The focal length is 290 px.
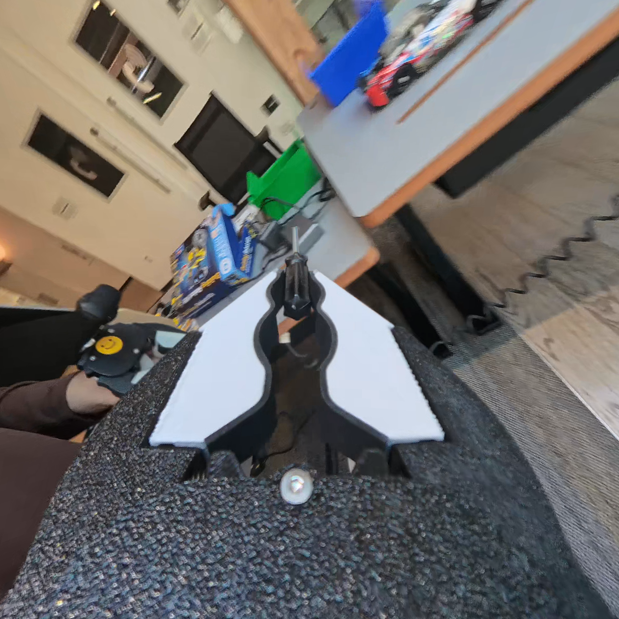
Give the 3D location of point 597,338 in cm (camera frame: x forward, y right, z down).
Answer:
(79.9, 76.5, 7.7)

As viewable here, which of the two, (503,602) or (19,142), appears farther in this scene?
(19,142)

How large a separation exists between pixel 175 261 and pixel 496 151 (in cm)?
91.8

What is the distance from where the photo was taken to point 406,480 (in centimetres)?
5.5

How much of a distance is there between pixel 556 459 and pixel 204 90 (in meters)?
3.515

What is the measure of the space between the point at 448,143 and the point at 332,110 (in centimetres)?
50.6

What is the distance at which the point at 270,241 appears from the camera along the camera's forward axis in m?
0.769

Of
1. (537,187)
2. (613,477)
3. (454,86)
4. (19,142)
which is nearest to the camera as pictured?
(454,86)

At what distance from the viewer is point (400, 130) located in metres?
0.516

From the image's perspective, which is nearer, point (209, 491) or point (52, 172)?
point (209, 491)

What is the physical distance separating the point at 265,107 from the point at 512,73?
121.69 inches

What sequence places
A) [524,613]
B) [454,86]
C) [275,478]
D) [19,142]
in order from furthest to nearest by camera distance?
1. [19,142]
2. [454,86]
3. [275,478]
4. [524,613]

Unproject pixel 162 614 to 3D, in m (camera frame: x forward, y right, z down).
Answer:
(0.039, -0.020, 0.041)

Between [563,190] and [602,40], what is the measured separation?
2.831ft

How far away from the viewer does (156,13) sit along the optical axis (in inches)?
89.20

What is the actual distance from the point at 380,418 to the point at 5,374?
71.6 cm

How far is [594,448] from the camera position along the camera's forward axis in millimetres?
714

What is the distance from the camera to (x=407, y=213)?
899mm

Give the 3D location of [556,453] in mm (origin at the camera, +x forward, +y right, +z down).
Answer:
(752, 615, 359)

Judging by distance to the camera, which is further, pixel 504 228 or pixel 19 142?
pixel 19 142

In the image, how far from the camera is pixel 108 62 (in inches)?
94.43

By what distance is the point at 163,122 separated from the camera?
2.755 metres

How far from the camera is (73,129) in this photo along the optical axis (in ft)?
8.717
